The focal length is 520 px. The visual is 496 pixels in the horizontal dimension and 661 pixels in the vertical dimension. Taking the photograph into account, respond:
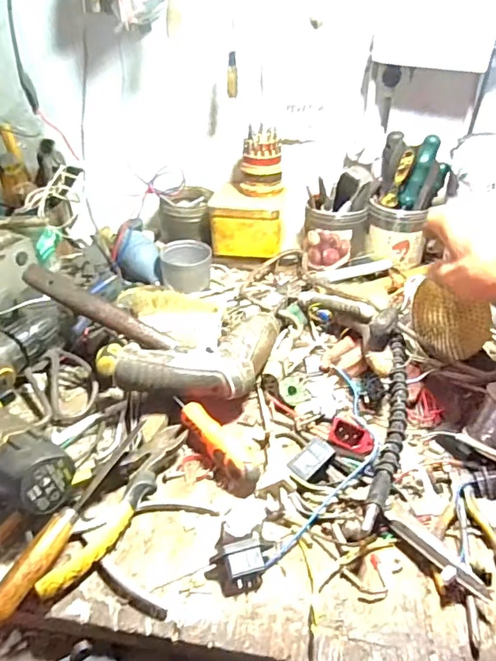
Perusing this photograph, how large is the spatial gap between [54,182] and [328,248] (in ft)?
1.233

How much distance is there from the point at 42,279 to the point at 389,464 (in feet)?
1.254

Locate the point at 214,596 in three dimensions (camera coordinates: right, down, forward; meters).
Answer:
(-0.023, 0.184, 0.356)

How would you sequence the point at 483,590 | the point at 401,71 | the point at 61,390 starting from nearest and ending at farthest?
the point at 483,590 < the point at 61,390 < the point at 401,71

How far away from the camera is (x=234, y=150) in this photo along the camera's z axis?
0.725 meters

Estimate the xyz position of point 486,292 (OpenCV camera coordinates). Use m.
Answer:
(0.174, -0.028, 0.376)

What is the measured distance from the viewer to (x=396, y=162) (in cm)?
63.5

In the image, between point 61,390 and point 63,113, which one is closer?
point 61,390

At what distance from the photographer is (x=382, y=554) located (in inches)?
14.82

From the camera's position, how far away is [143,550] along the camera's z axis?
388mm

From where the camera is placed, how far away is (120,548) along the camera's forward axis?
388 millimetres

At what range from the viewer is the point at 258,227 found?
69.1 centimetres

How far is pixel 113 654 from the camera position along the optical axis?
1.136ft

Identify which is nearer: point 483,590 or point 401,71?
point 483,590

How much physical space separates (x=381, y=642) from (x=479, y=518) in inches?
4.74

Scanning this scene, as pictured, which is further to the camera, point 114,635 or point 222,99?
point 222,99

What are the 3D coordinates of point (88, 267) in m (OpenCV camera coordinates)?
(-0.215, -0.085, 0.706)

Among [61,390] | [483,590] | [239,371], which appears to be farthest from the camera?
[61,390]

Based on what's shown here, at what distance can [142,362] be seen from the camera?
0.466 m

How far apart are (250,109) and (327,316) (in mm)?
303

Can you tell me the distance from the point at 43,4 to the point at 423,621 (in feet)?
2.630

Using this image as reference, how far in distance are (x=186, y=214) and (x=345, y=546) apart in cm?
50.9

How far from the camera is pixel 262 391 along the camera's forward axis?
517 mm
